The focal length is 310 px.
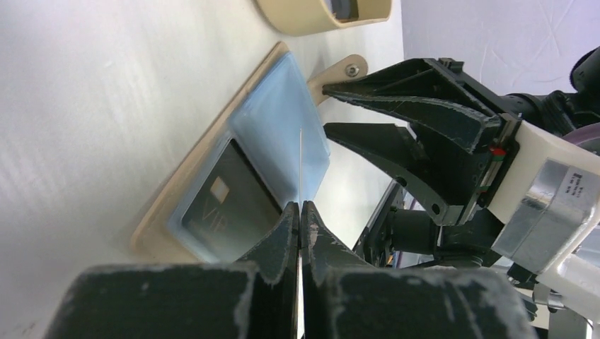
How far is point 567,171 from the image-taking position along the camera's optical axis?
0.136m

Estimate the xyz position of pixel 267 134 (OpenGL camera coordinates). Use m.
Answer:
(-0.022, 0.021, -0.181)

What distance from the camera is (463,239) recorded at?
1.203 ft

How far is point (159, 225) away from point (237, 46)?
0.344ft

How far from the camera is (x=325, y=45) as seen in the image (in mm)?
271

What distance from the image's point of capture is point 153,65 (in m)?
0.125

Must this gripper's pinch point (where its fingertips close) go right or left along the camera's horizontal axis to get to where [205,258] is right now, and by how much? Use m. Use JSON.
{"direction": "left", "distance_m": 0.044}

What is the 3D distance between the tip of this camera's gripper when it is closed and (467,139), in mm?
101

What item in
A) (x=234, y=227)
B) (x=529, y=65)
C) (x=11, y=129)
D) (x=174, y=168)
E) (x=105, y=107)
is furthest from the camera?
(x=529, y=65)

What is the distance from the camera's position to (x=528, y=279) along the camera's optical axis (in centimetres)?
14.6

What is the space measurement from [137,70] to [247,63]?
0.070 metres

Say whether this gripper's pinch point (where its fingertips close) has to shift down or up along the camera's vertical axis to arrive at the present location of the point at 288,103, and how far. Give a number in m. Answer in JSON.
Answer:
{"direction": "up", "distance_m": 0.062}

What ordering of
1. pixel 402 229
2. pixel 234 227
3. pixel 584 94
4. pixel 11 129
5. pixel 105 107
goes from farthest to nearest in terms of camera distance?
1. pixel 402 229
2. pixel 584 94
3. pixel 234 227
4. pixel 105 107
5. pixel 11 129

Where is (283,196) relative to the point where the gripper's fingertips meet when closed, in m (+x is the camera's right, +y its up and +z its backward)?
(-0.012, 0.001, -0.053)

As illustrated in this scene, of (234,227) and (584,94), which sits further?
(584,94)

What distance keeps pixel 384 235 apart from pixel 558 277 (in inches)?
11.53

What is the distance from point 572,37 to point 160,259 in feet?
2.287

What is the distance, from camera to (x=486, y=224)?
370mm

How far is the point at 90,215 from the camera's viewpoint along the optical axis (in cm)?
10.5

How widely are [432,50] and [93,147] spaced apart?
654 millimetres

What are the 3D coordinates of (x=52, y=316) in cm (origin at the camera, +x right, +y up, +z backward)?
(-8.0, -4.6, -9.6)

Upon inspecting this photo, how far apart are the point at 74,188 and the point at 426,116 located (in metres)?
0.181

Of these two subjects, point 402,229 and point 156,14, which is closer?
point 156,14

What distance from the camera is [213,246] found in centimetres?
14.5

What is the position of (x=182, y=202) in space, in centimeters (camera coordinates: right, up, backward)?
(-5.2, -1.3, -12.9)

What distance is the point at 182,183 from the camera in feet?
0.427
